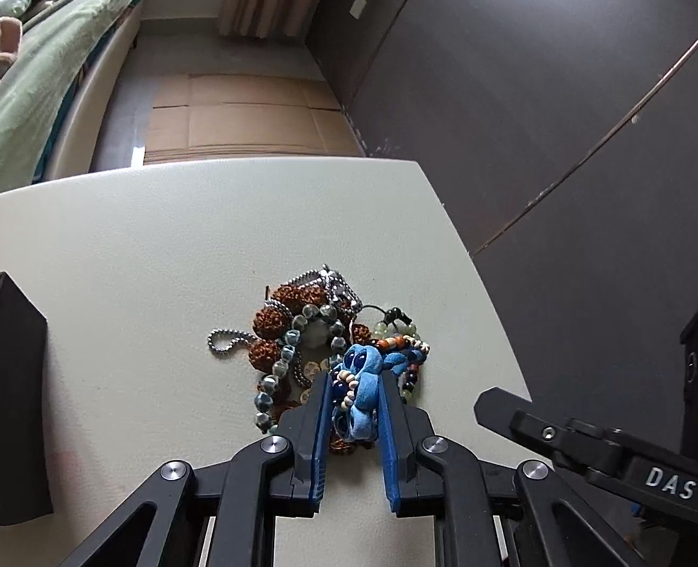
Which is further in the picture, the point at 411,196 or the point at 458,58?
the point at 458,58

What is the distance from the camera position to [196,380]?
6.36 inches

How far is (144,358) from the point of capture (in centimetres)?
15.5

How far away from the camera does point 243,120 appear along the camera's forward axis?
0.916 metres

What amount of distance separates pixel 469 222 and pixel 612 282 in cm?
35.2

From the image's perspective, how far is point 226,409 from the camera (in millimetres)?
161

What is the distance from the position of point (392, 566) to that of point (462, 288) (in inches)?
8.44

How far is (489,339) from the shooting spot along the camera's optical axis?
0.810 feet

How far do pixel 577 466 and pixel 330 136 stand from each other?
109.1 centimetres

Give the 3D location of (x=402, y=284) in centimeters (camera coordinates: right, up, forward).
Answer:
(4.0, -0.1, 24.3)

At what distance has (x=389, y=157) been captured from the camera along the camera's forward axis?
927mm

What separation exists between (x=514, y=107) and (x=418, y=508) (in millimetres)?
702

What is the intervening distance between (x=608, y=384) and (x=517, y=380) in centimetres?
38.3

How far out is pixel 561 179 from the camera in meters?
0.486

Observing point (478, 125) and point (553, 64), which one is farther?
point (478, 125)

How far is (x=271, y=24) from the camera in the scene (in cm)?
112.4

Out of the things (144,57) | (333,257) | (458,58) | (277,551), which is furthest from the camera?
(144,57)

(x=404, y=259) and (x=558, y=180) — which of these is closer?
(x=404, y=259)

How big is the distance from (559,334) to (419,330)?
458mm

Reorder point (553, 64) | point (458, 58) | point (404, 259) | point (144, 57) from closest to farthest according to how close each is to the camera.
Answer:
point (404, 259) < point (553, 64) < point (458, 58) < point (144, 57)

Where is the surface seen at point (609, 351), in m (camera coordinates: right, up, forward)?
(0.449, -0.113, 0.430)

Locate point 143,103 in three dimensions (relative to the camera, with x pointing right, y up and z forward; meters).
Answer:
(-0.673, 0.595, 0.810)

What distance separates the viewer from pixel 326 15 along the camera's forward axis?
1.126 metres
